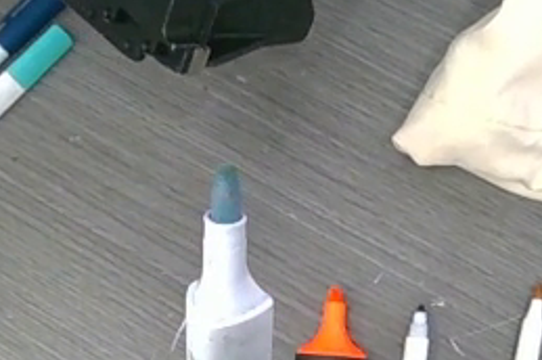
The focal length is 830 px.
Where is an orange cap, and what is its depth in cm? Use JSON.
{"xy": [331, 342], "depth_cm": 31.4}
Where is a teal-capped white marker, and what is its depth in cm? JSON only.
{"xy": [53, 45], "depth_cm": 35.7}
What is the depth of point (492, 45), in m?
0.285
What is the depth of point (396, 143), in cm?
31.5
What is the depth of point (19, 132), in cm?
36.2
